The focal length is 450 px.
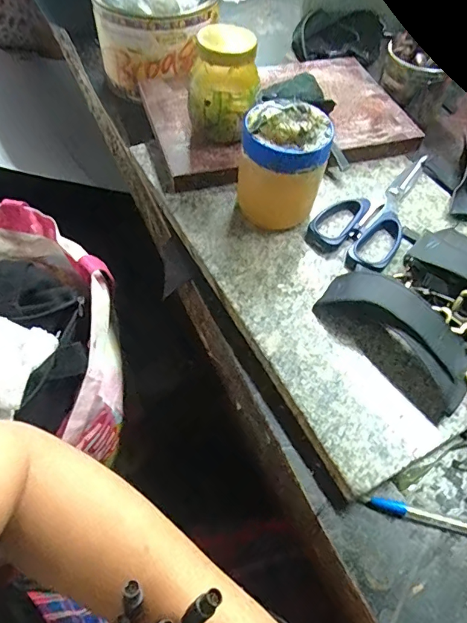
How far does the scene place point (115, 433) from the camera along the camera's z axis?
18.69 inches

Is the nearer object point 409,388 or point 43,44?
point 409,388

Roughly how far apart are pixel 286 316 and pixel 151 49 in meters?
0.35

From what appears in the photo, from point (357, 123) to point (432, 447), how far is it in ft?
1.15

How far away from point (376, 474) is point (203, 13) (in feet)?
1.65

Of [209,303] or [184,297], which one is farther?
[184,297]

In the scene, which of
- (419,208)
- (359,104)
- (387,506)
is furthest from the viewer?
(359,104)

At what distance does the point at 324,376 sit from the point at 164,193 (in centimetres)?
23.8

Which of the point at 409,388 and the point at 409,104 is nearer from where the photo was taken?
the point at 409,388

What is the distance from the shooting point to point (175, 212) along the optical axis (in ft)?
1.42

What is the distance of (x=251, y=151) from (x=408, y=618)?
1.117 feet

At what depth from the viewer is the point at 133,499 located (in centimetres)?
29.0

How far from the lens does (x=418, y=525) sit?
0.30m

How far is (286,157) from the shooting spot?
14.09 inches

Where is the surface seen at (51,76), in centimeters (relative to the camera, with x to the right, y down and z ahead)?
(-52.1, -67.3, 128.6)

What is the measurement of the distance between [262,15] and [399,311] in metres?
0.59

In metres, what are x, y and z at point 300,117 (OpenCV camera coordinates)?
(0.053, -0.154, 0.357)

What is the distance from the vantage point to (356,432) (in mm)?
319

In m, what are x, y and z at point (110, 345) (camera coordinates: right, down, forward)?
(-0.127, 0.034, 0.462)

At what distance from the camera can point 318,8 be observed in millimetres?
663

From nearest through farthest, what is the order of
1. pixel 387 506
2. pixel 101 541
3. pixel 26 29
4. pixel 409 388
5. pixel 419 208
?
pixel 101 541, pixel 387 506, pixel 409 388, pixel 419 208, pixel 26 29

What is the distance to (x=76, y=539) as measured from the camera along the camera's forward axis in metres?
0.26

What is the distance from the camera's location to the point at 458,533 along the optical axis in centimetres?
30.0
